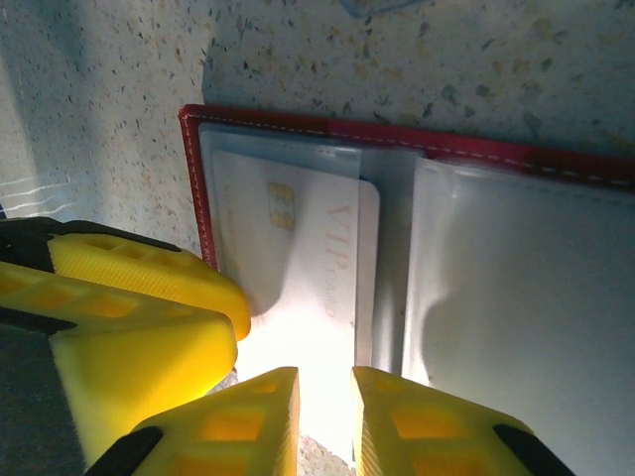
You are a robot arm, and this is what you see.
**Question:** The counter at <496, 59> or the card at <298, 248>: which one is nearer the camera?
(A) the card (B) the counter
**Answer:** B

**Question:** How long is it, the gold chip at <281, 205> in cm?
**Answer:** 1.1 centimetres.

**Question:** If you stretched a string from the card at <298, 248> straight to the counter at <496, 59>, how long would it be?
(A) 9.3 centimetres (B) 15.1 centimetres (C) 5.7 centimetres (D) 3.5 centimetres
**Answer:** C

